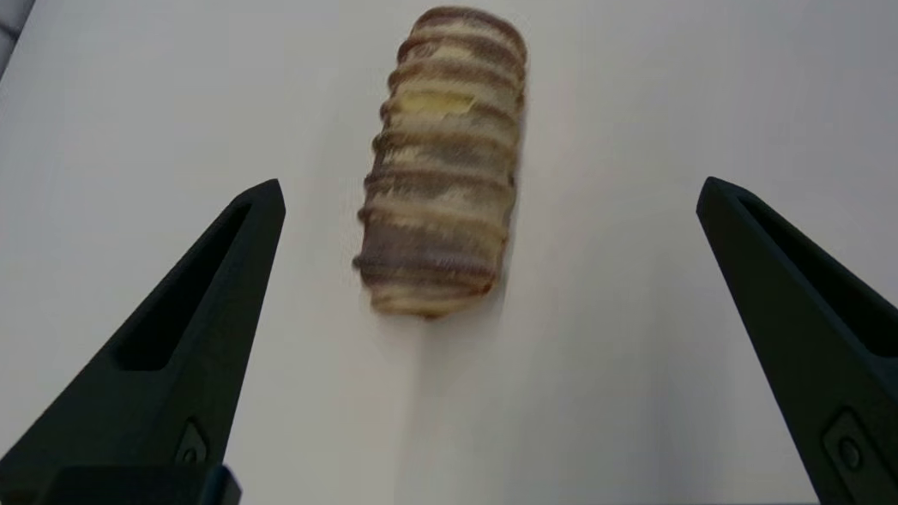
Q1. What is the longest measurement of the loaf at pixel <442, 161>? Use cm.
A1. 14.4 cm

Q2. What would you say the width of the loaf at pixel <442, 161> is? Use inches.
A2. 2.6 in

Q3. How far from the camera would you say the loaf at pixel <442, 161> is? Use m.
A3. 0.236 m

